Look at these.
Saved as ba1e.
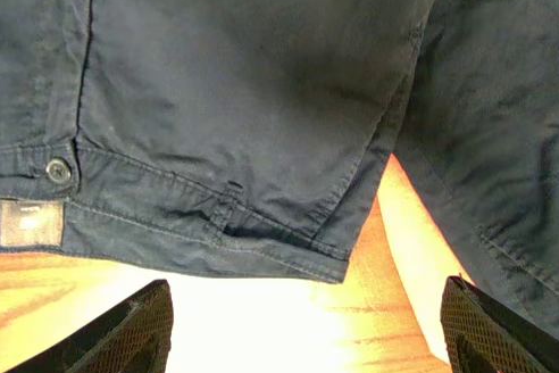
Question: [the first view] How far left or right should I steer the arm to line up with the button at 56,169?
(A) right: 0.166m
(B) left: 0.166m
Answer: B

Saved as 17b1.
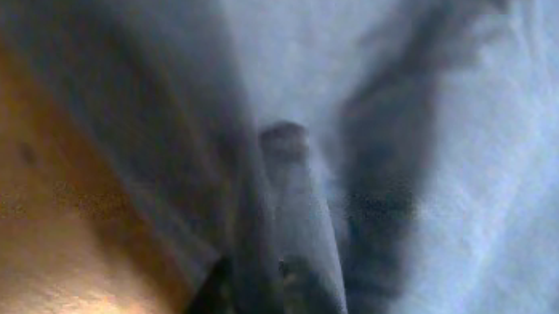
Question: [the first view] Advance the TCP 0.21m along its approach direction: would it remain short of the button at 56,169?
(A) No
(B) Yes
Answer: A

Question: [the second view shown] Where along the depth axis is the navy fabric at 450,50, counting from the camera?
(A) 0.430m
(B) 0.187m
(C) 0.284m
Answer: B

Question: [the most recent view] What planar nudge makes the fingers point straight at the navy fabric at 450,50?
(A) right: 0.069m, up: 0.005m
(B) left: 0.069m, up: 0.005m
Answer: A

